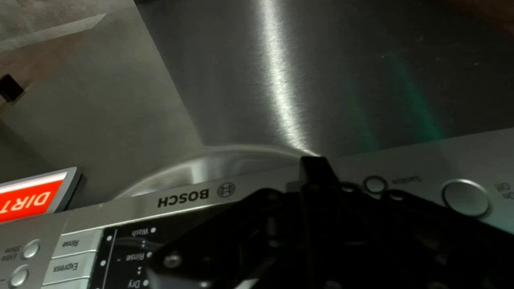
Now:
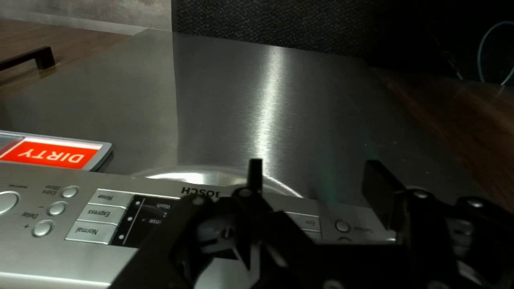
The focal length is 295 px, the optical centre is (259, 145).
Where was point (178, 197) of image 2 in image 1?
[155, 215]
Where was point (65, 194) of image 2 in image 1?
[26, 254]
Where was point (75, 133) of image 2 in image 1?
[43, 166]
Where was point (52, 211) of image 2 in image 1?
[14, 282]
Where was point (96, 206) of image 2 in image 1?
[61, 259]
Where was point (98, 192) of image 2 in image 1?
[62, 239]
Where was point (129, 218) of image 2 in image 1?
[102, 263]
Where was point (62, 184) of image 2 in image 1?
[22, 241]
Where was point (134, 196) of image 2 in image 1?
[104, 231]
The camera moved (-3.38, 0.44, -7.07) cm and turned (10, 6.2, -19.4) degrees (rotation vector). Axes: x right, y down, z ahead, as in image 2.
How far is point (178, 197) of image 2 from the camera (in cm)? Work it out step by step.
Same point in image 1: (155, 215)
Lens distortion: small
With the camera's turn undone = (155, 215) rotated by (-10, -6.2, 19.4) degrees = (83, 227)
Disparity in x = 83 - 178 = -95 px
Pixels from centre = 83 - 259 = -176 px
Depth = (focal length · move right - pixels from centre · move ahead) / disparity = (295 · (-3.38) - (-176) · (-7.07)) / (-95) = (-997.1 - 1244.32) / (-95) = -2241.42 / (-95) = 23.6 cm
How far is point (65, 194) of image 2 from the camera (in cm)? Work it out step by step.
Same point in image 1: (26, 254)
Lens distortion: small
With the camera's turn undone = (26, 254) rotated by (-10, -6.2, 19.4) degrees = (-86, 224)
Disparity in x = -86 - 65 = -151 px
Pixels from centre = -86 - 259 = -345 px
Depth = (focal length · move right - pixels from centre · move ahead) / disparity = (295 · (-3.38) - (-345) · (-7.07)) / (-151) = (-997.1 - 2439.15) / (-151) = -3436.25 / (-151) = 22.8 cm
